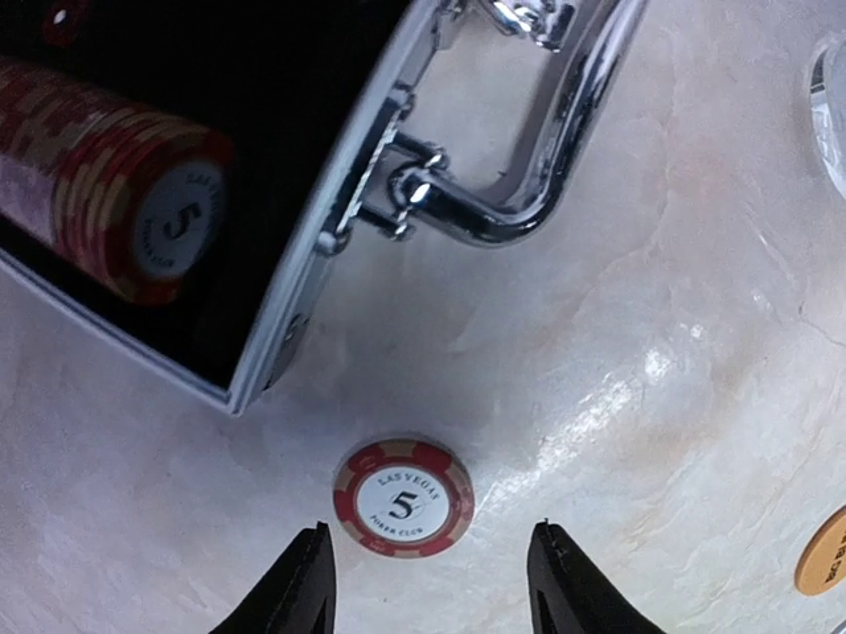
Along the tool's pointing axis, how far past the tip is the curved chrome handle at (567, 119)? Approximately 4.2 cm.
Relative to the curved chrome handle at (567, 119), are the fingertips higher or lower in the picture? The fingertips are lower in the picture.
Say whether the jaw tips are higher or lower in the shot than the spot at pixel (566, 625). The jaw tips are higher in the shot.
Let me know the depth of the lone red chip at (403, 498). Roughly 12.5 cm.
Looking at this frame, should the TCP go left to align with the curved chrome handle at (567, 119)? No.
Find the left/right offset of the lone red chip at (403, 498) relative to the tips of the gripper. Just about 0.7 cm left.
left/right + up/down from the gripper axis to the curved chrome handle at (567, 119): Move the gripper 3.1 cm right and 8.5 cm up.
